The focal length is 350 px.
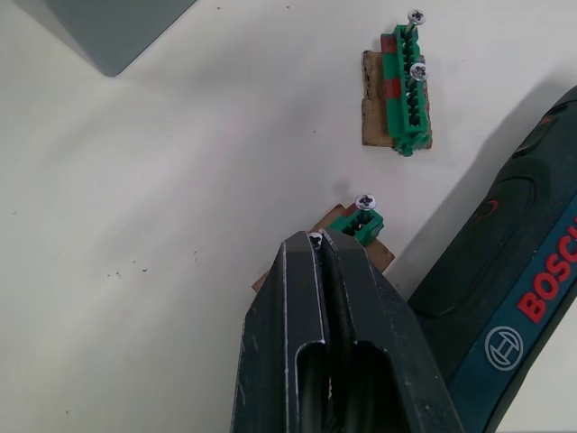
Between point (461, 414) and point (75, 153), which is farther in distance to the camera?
point (75, 153)

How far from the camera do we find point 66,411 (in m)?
0.118

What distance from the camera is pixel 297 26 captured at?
0.150 m

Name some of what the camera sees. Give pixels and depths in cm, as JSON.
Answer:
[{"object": "electric screwdriver", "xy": [513, 297], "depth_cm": 9.3}, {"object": "green screw holder", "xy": [357, 223], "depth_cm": 12.2}]

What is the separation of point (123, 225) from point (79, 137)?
4.0 cm

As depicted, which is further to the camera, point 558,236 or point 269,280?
point 558,236

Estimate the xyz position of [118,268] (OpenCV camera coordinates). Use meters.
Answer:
(-0.061, 0.020, 0.126)

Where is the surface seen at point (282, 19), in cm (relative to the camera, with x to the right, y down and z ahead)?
(-0.2, -8.4, 15.1)

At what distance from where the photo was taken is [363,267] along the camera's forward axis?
7.5cm

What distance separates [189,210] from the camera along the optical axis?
13.2 cm

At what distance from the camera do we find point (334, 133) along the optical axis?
141 millimetres

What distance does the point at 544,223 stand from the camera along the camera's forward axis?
0.328 ft

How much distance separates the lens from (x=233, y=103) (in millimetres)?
142

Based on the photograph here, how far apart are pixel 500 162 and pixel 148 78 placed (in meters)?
0.146

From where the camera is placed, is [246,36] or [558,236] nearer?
[558,236]

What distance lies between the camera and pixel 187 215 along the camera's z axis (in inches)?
5.19

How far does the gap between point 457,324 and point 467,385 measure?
15 mm

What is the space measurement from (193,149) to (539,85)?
14.7 centimetres
